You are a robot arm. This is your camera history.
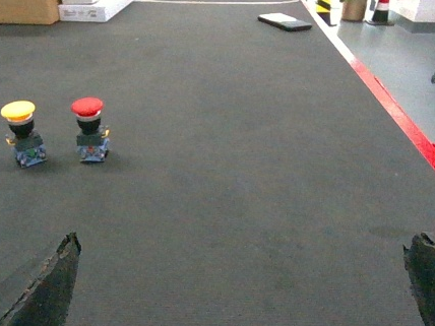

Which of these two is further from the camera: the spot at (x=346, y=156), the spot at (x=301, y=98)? the spot at (x=301, y=98)
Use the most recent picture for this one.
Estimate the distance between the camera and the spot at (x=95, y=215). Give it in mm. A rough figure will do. 444 mm
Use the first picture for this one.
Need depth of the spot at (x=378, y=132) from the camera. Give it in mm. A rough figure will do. 637 mm
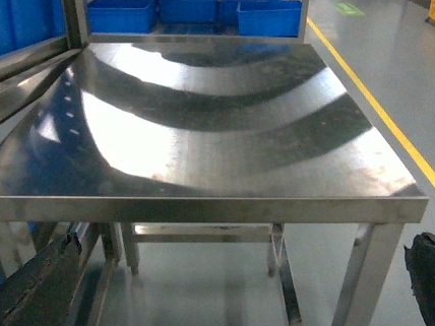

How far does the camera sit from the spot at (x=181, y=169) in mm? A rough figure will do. 511 mm
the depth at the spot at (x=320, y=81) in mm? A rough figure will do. 787 mm
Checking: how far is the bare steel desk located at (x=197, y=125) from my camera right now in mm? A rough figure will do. 620 mm
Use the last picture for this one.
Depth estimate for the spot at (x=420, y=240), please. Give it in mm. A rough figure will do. 100 mm
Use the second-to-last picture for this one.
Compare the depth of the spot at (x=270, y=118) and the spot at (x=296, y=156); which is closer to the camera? the spot at (x=296, y=156)
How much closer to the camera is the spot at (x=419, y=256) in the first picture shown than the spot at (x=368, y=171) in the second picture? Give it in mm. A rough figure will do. 411 mm
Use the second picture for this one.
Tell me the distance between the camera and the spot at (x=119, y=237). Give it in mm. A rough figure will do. 1393 mm
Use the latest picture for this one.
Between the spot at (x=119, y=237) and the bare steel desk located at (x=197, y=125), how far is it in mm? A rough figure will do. 887 mm
